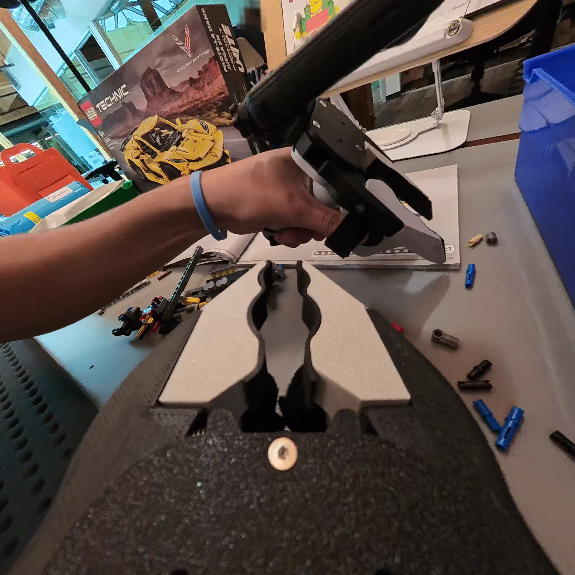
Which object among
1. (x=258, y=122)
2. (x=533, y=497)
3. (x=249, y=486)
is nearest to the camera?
(x=249, y=486)

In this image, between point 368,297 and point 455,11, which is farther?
point 455,11

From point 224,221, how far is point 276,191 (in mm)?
52

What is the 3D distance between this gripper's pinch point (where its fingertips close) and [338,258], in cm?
13.2

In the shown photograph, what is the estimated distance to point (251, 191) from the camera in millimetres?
190

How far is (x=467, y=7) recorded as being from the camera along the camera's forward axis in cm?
25.0

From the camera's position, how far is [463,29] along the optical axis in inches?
9.99

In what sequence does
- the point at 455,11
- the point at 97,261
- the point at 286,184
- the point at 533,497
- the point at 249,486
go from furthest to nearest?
the point at 455,11 → the point at 97,261 → the point at 286,184 → the point at 533,497 → the point at 249,486

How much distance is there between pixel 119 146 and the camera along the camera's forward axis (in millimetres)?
533

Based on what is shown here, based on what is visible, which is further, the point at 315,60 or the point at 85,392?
the point at 85,392

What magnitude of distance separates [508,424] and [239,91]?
49.6cm

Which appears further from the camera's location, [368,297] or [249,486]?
[368,297]

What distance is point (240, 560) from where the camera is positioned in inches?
1.47

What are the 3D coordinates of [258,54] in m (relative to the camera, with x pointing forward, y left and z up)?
(1.285, 0.154, 1.243)

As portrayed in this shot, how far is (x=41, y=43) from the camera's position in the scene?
415.5cm

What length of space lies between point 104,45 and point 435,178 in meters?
6.838

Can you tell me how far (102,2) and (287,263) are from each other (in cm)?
648.6

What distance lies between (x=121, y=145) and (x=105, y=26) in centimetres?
653.6

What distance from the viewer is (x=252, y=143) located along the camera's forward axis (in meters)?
0.415

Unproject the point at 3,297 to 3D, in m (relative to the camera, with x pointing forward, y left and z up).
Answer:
(0.200, 0.235, -0.008)

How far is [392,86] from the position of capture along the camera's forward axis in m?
2.943

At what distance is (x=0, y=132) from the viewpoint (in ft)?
14.608

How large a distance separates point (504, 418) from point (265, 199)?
20.4cm

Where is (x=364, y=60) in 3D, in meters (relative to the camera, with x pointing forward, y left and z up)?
(0.126, -0.040, 0.119)

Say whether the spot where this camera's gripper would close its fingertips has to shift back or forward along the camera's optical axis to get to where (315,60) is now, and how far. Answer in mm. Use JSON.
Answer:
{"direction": "back", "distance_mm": 24}

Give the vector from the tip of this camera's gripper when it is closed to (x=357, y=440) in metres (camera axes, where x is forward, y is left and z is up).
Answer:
(-0.101, -0.016, -0.048)

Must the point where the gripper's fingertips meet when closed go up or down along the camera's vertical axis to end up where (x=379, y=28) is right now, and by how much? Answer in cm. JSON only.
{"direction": "up", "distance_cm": 10.8}
